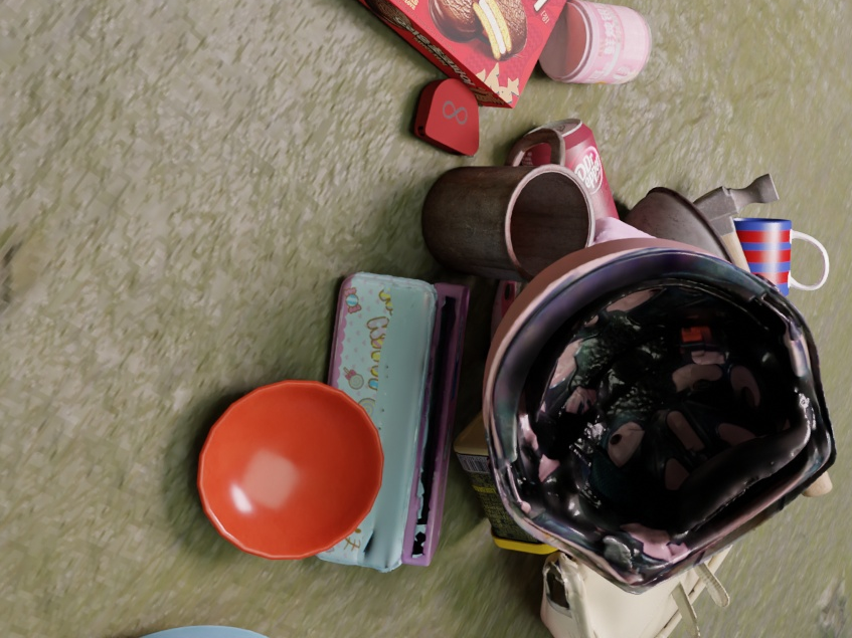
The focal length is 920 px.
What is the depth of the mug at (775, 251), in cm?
93.8
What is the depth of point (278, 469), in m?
0.61
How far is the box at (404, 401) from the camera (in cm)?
69.6
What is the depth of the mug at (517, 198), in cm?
70.8
